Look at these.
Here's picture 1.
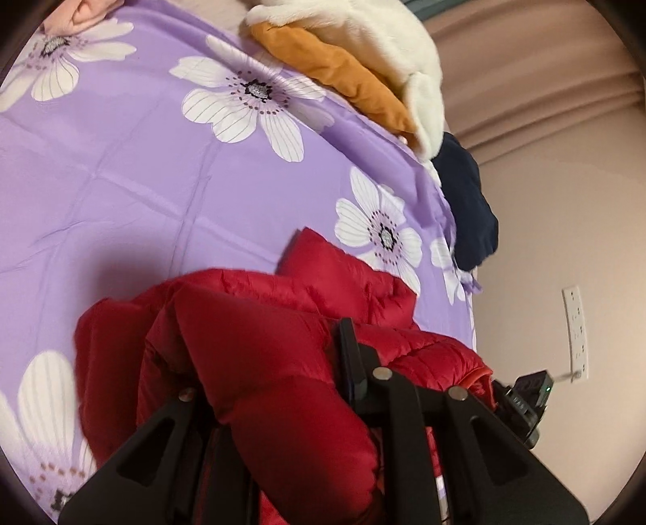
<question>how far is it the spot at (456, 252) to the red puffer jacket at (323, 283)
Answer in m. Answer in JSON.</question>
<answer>{"result_m": 0.457}</answer>
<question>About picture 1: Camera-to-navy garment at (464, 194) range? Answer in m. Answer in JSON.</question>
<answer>{"result_m": 0.495}</answer>
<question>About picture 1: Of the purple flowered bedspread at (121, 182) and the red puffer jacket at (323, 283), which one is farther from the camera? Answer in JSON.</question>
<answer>{"result": "red puffer jacket"}</answer>
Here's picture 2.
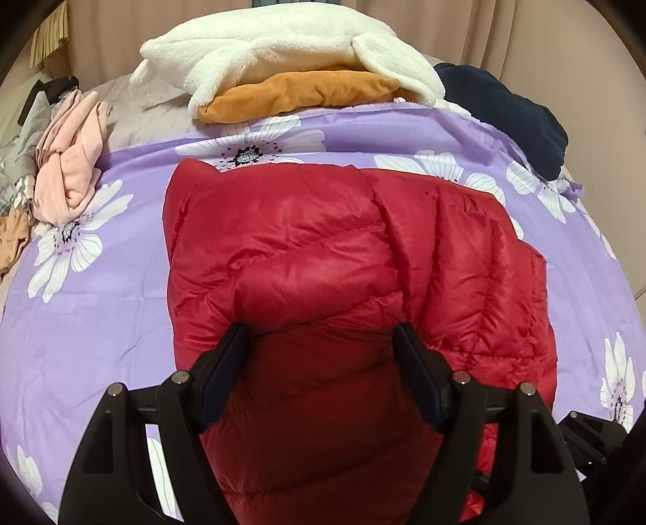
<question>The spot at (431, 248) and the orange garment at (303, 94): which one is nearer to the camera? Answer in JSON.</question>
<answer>{"result": "spot at (431, 248)"}</answer>
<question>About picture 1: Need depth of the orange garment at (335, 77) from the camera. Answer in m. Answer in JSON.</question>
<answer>{"result_m": 0.277}</answer>
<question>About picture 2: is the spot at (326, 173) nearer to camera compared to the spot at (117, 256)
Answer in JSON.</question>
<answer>{"result": true}</answer>
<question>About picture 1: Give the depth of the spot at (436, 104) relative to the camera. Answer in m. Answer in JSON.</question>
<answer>{"result_m": 0.388}</answer>
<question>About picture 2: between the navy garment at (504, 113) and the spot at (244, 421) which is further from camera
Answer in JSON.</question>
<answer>{"result": "navy garment at (504, 113)"}</answer>
